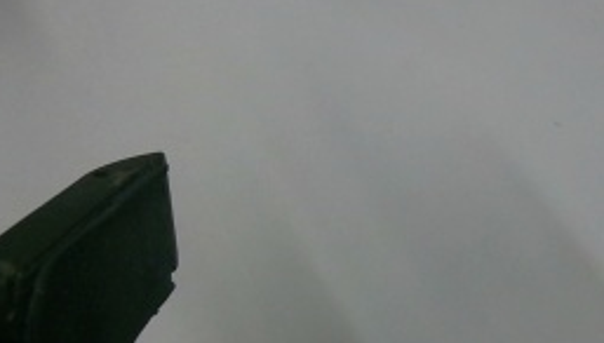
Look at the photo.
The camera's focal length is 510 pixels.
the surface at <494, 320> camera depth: 17.3 cm
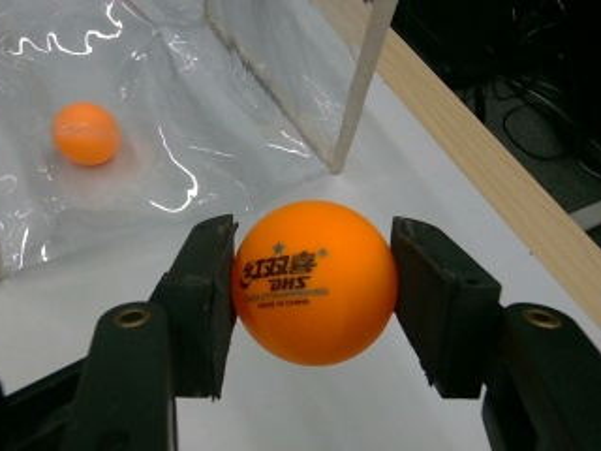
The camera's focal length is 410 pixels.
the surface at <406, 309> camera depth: 8.8 cm
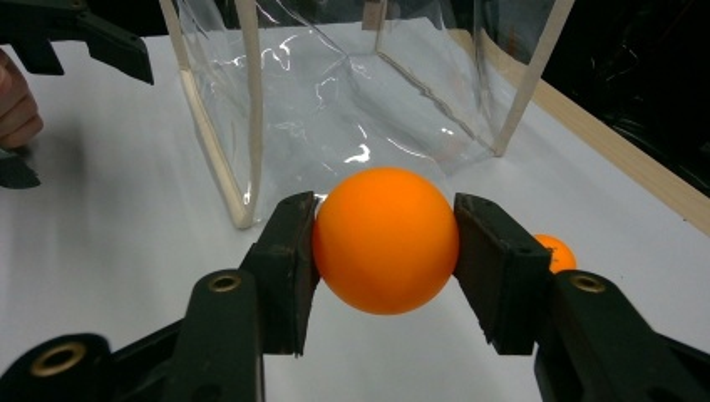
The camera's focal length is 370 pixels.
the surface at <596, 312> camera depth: 5.7 cm
